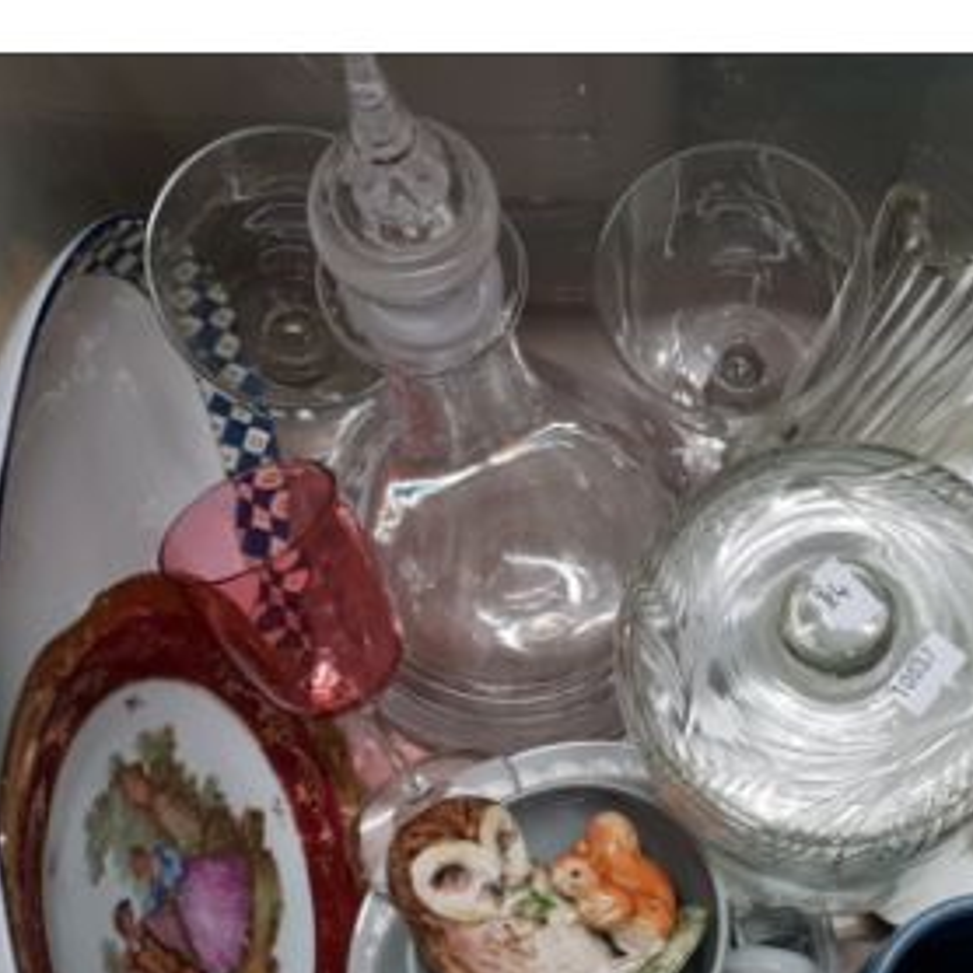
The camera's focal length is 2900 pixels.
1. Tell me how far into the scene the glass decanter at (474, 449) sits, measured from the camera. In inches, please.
Roughly 38.3 inches.
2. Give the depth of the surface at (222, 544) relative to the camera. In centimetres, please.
Depth: 93.0 centimetres.
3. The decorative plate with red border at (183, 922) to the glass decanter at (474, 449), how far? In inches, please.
I'd say 7.5 inches.
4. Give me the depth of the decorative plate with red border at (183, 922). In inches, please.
It's 35.2 inches away.
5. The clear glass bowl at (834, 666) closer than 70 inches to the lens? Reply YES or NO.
YES
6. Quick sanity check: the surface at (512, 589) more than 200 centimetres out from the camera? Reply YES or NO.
NO
